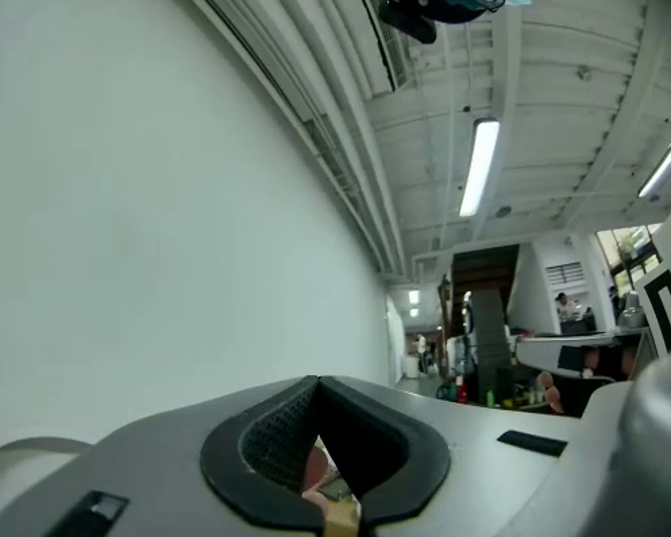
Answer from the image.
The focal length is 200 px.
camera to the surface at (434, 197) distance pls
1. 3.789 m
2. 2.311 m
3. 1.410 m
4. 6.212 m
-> 2
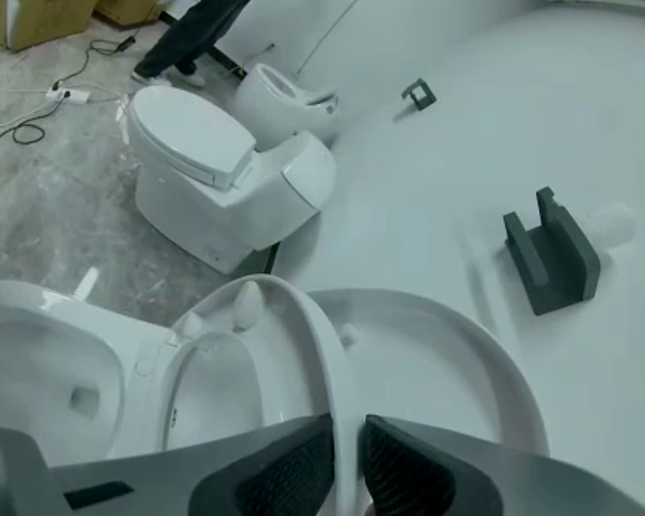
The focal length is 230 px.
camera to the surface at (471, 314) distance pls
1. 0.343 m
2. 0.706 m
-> 1
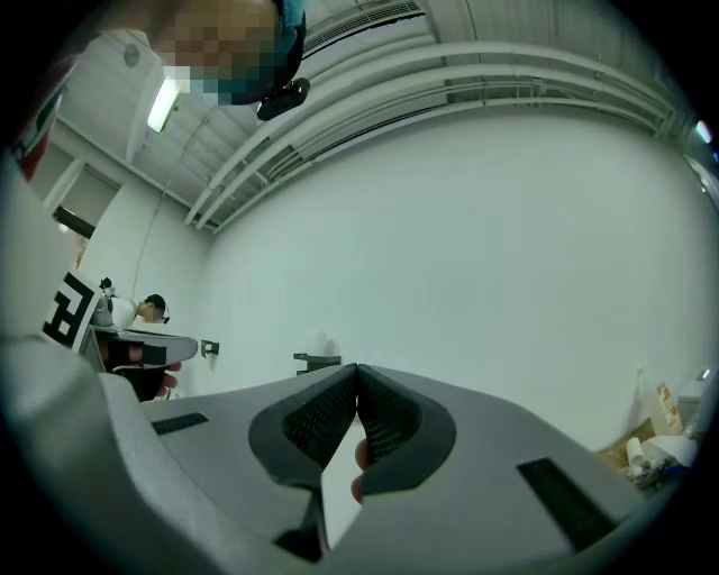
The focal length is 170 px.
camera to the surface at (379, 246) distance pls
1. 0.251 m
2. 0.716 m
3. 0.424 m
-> 2
